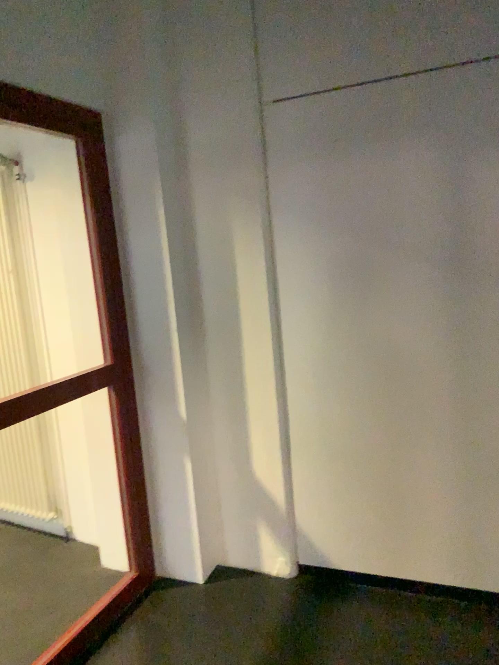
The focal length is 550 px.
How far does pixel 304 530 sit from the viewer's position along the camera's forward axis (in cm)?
256

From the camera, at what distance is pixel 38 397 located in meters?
2.06

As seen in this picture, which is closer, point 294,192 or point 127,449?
point 294,192

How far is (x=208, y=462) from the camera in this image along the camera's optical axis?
8.66ft

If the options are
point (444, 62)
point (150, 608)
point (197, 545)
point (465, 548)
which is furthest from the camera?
point (197, 545)

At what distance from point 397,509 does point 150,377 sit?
1237mm

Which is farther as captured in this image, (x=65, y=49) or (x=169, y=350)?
(x=169, y=350)

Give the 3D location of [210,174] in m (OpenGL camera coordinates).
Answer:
(-0.17, 0.67, -2.45)

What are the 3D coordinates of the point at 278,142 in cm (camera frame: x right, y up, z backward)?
(13, 77, -233)

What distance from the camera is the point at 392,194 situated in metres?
2.19

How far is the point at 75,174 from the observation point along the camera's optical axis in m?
2.50

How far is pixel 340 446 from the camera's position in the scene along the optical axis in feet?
7.97

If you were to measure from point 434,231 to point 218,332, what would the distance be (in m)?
1.03

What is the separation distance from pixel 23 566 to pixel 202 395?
1369 mm

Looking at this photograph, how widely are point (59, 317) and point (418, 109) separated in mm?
1971

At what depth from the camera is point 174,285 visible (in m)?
2.53

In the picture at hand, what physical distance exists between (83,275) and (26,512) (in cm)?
159

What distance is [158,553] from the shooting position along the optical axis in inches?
105

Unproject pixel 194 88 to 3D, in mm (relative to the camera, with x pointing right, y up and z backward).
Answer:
(-234, 1037, -2416)

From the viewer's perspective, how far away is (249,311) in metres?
2.47

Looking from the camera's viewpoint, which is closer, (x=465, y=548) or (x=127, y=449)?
(x=465, y=548)

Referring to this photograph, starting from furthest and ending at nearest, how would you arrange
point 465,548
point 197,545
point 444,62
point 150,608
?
1. point 197,545
2. point 150,608
3. point 465,548
4. point 444,62

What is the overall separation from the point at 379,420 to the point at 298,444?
389 mm
